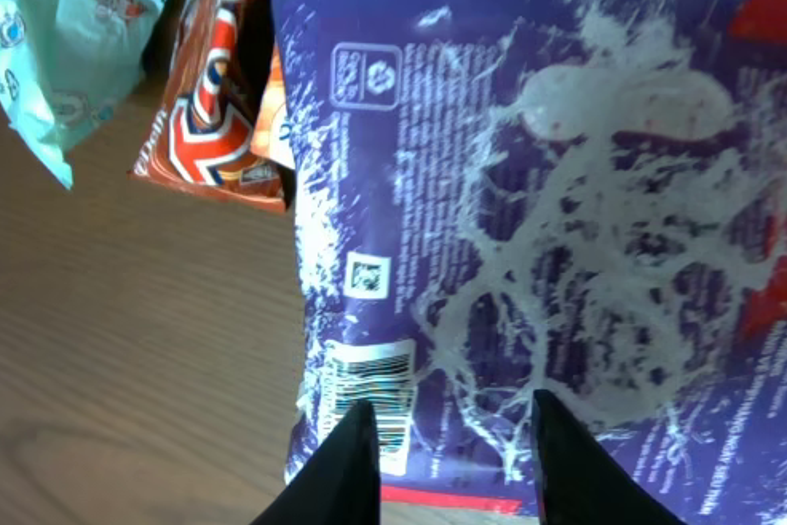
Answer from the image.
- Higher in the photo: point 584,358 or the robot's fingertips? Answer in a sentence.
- Point 584,358 is higher in the photo.
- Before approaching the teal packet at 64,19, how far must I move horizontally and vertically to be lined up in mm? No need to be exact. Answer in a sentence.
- In the plane at right angles to the fingers, the tool must move to align with the teal packet at 64,19 by 111 mm to the left and 71 mm up.
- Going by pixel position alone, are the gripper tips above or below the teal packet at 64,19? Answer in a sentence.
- The gripper tips appear below the teal packet at 64,19 in the shot.
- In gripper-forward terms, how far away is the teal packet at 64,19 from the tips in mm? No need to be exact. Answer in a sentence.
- In the gripper's forward direction, the gap from the tips to the teal packet at 64,19 measures 93 mm.
